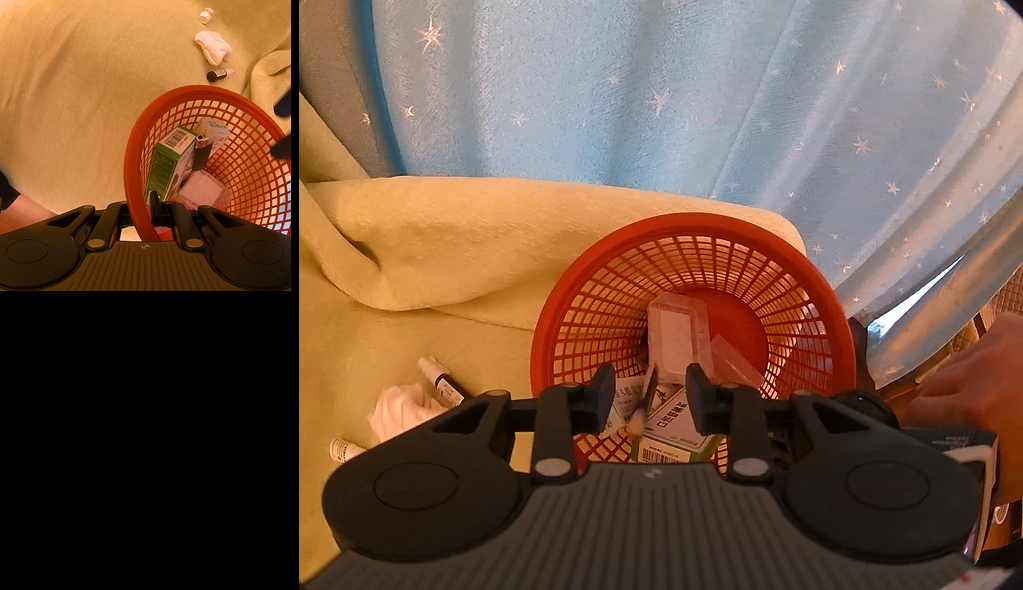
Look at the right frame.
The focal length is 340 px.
Between the blue curtain at x=661, y=113 and the surface at x=536, y=359, the lens is nearest to the surface at x=536, y=359.
The surface at x=492, y=258 sits 269 millimetres from the camera.
In terms of distance to the camera, between the surface at x=619, y=104 and the surface at x=444, y=205 the larger belongs to the surface at x=619, y=104.
From where the picture was taken, the surface at x=378, y=218 is about 228 millimetres away.
The depth of the surface at x=830, y=174 is 377 millimetres.
Along the camera's viewing axis, the surface at x=748, y=43 is 234 millimetres out.
